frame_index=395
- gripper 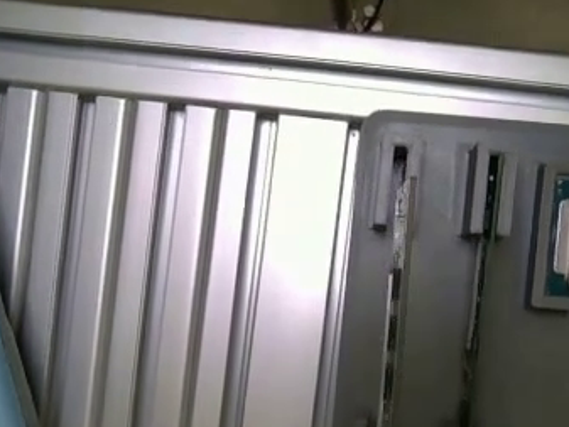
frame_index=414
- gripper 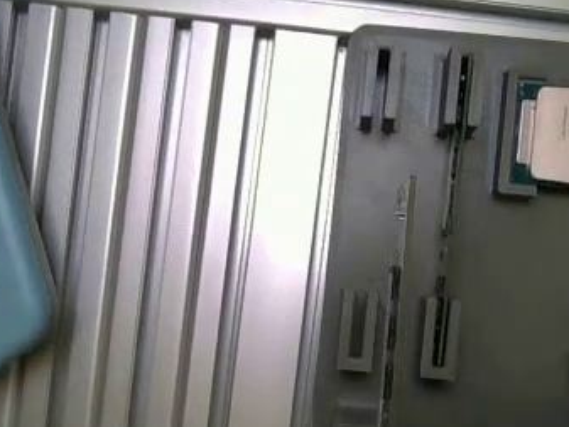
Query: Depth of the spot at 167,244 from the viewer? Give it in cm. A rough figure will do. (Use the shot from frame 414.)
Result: approx. 32 cm
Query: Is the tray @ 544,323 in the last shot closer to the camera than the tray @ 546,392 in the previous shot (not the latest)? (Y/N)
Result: N
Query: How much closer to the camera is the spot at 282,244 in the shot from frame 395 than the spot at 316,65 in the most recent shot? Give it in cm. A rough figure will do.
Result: 4 cm
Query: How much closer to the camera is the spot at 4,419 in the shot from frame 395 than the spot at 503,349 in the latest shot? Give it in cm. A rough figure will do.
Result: 4 cm
